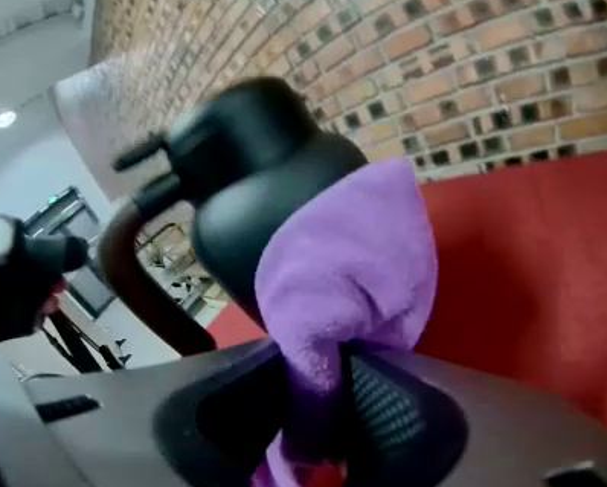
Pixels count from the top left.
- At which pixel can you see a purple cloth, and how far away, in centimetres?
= (x=348, y=260), 10 cm
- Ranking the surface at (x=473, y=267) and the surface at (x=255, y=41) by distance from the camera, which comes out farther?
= surface at (x=255, y=41)
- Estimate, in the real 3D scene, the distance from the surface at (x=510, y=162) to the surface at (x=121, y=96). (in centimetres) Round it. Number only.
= 219
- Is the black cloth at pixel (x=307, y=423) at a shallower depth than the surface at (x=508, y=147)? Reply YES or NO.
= No black cloth in this image.
